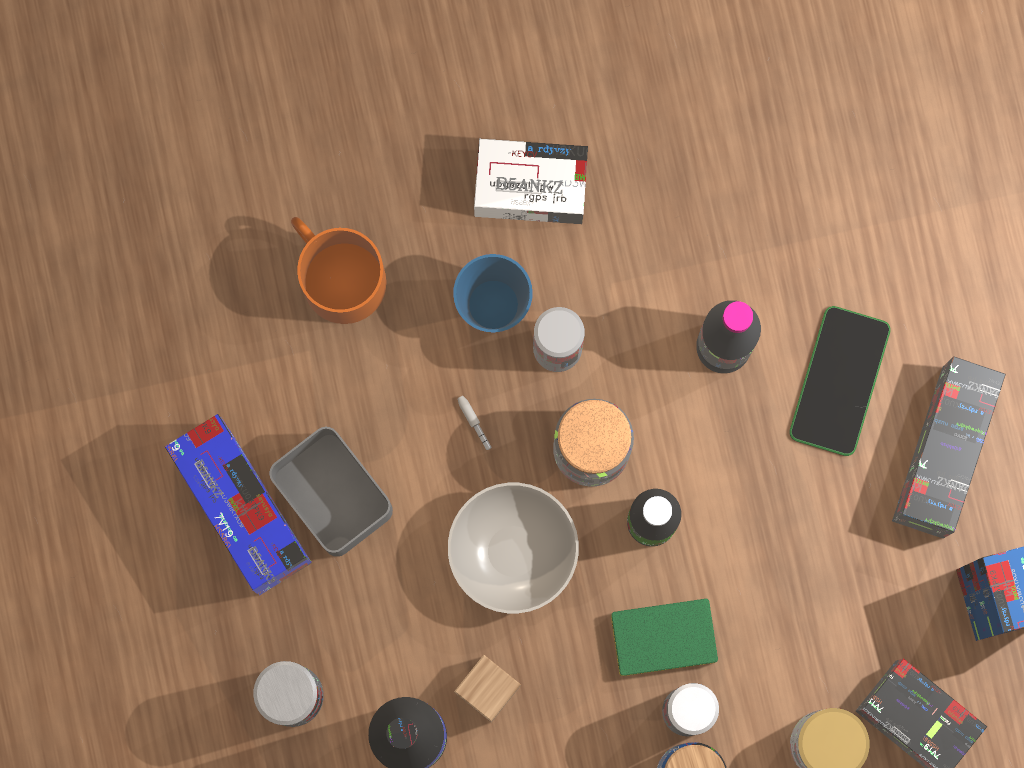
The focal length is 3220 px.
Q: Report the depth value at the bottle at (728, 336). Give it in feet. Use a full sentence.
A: The camera sees the bottle at (728, 336) at a depth of 11ft.
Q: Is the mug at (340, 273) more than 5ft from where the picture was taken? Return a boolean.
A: true
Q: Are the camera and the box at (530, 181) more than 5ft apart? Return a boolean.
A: true
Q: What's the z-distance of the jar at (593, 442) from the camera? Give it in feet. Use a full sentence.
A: The picture puts the jar at (593, 442) at a depth of 11ft.
